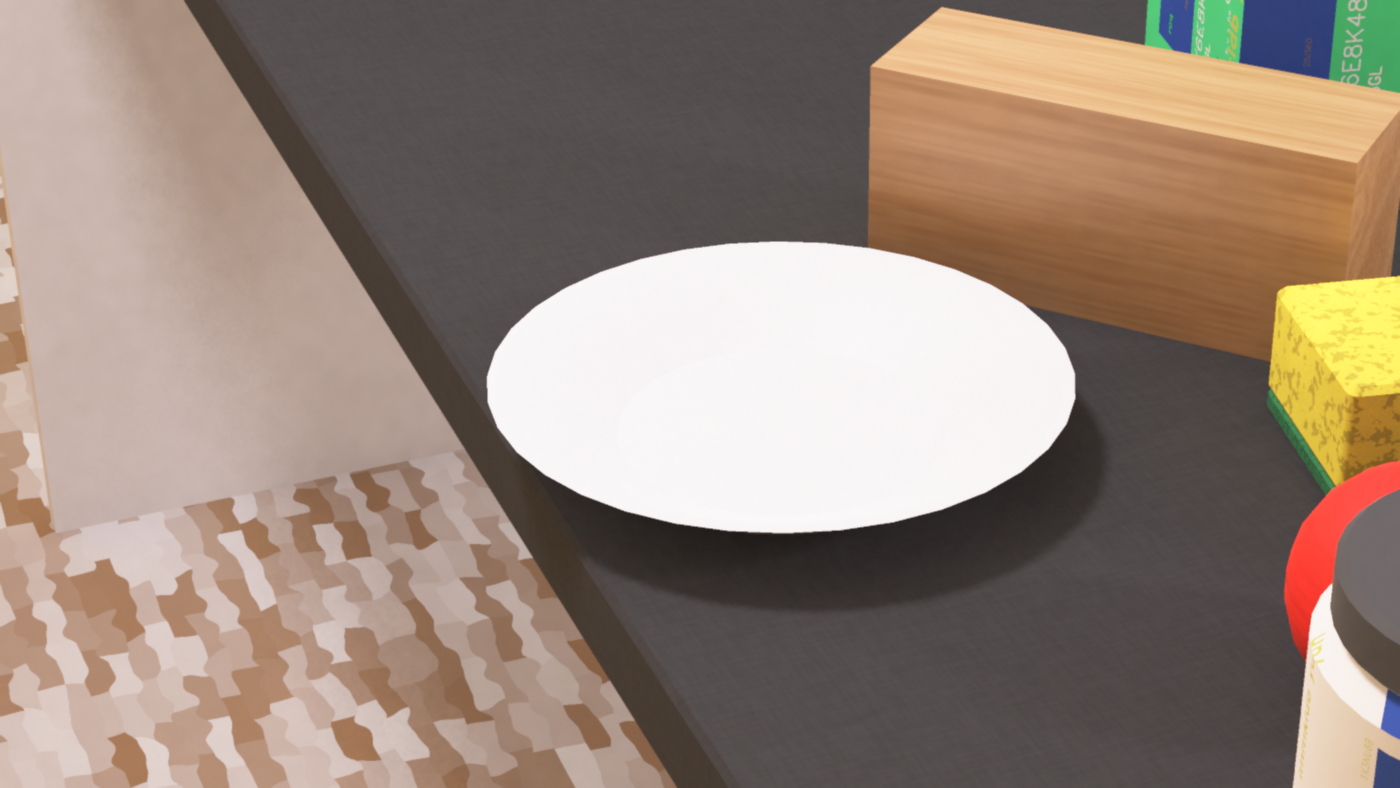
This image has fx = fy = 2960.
1. How far is the plate near column 781, row 387 from me, looking through this camera? In centimeters, please. Leave out the unit.
88.5
2. Pick the nearer of point column 260, row 289 and point column 651, row 533.
point column 651, row 533
3. Order point column 1367, row 774 and point column 1087, row 71 by distance to the camera: which is closest?
point column 1367, row 774
4. For this image, is the block near column 1128, row 176 less than 40 cm away from the camera? (yes/no)
no
5. What is the Euclidean distance between the block near column 1128, row 176 and the plate near column 781, row 387? In centimeters, please. Leave out the unit.
12.4
6. Checking: how far is point column 597, row 369 from my camera right now? In centimeters, please. Leave out the unit.
88.4
